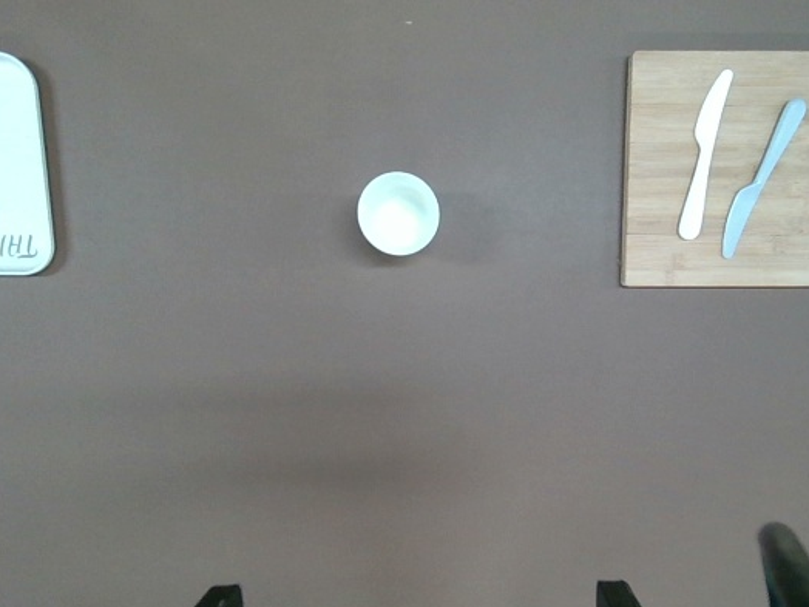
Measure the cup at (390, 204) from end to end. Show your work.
Physical span ≈ 7.8 cm
Opposite edges: (368, 183), (429, 243)
Span in the image = √((429 − 368)² + (243 − 183)²) = 86 px
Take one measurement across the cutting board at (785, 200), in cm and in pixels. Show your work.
Physical span ≈ 24.0 cm
Opposite edges: (785, 53), (785, 284)
Span in the image = 284 − 53 = 231 px
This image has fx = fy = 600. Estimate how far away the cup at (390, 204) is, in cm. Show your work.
Depth = focal length × physical span ÷ span in the image = 600 × 7.8 ÷ 86 = 54.4 cm
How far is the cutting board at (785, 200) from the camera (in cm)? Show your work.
Depth = focal length × physical span ÷ span in the image = 600 × 24.0 ÷ 231 = 62.3 cm
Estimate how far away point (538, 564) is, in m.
0.708
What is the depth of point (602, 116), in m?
0.627
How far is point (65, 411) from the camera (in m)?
0.666
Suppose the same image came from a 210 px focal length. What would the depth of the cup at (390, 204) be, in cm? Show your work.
Depth = focal length × physical span ÷ span in the image = 210 × 7.8 ÷ 86 = 19.0 cm
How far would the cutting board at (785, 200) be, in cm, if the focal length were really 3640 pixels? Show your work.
Depth = focal length × physical span ÷ span in the image = 3640 × 24.0 ÷ 231 = 378.2 cm
